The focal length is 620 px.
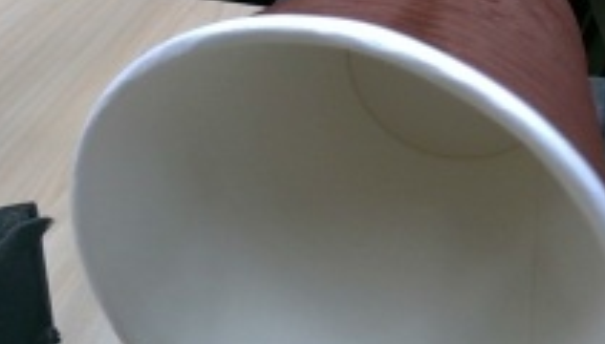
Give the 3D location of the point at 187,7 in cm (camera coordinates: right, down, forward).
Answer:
(-8.2, -11.8, 44.7)

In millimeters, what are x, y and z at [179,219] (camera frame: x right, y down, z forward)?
(-23, 9, 114)

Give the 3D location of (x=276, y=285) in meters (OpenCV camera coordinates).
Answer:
(-0.005, 0.023, 0.127)

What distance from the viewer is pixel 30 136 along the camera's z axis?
0.328 m

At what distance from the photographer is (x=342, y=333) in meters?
0.125

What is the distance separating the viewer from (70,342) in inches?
9.30

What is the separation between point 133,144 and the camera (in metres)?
0.098

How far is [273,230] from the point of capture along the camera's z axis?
0.425 ft

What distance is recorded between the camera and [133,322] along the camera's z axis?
0.353ft

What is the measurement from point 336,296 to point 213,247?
0.028 m

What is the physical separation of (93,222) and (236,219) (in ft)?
0.109

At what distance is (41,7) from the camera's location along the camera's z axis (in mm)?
436

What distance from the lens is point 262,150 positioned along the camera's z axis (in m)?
0.125

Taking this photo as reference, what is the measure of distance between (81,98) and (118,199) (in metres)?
0.277

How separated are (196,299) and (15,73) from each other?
1.013 feet

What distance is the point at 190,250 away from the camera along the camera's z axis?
117 mm
